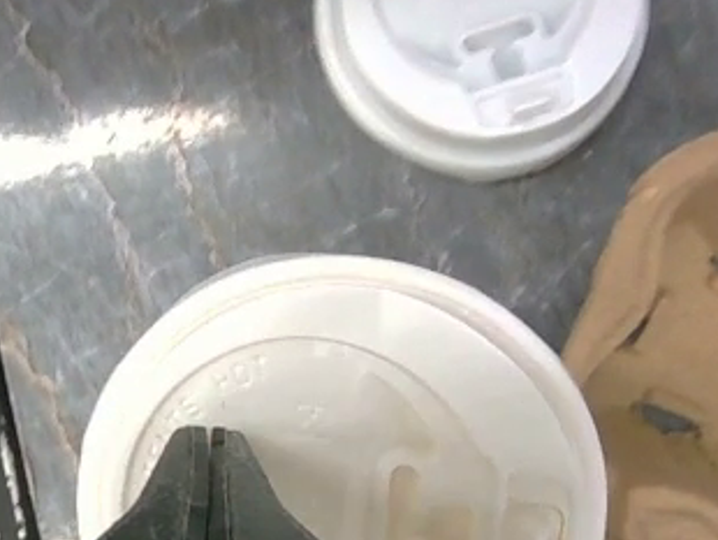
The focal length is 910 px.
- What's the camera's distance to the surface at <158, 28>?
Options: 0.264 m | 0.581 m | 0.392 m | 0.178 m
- 0.264 m
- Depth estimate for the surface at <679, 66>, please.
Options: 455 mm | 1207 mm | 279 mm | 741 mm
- 279 mm
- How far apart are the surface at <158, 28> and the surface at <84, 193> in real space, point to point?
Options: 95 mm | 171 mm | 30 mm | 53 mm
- 53 mm
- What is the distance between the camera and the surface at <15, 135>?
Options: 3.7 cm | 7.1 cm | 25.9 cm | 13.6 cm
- 25.9 cm
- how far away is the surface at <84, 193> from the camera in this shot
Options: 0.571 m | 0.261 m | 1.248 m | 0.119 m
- 0.261 m
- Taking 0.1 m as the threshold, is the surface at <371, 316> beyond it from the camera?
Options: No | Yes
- Yes
